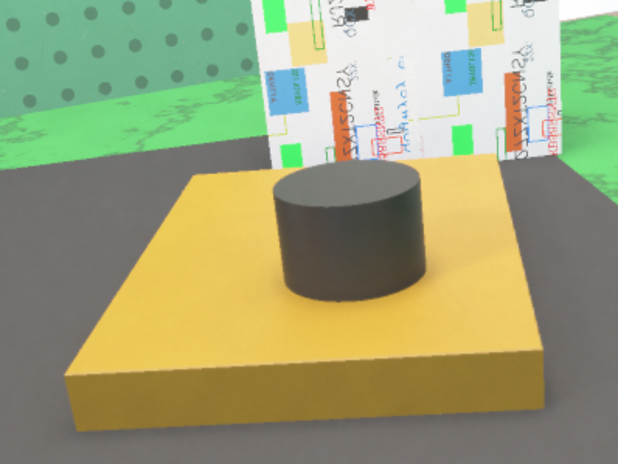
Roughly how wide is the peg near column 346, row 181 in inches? 2 in
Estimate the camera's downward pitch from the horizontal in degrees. 20 degrees
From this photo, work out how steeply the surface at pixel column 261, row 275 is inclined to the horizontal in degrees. 0 degrees
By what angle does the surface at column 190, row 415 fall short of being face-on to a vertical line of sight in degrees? 90 degrees
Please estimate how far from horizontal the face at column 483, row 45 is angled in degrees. 90 degrees
